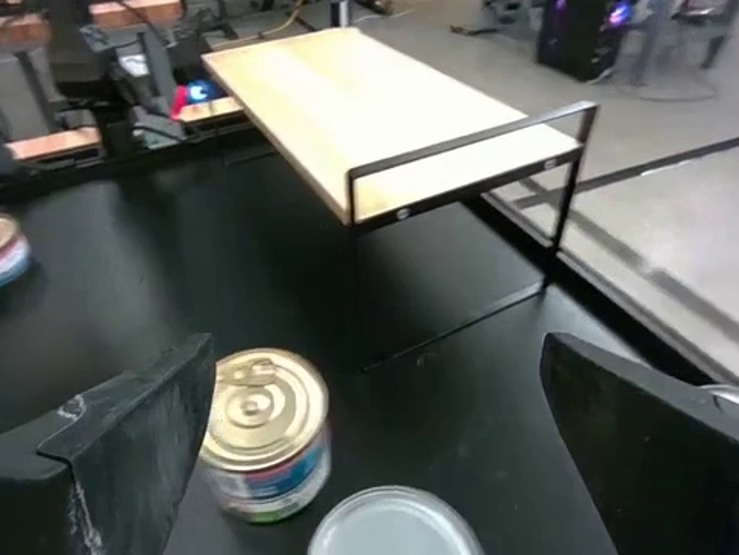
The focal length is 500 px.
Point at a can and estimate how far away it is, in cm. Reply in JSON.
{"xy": [264, 449], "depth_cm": 28.0}
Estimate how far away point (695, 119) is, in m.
2.493
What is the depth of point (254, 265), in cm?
51.4
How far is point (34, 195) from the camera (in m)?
0.632
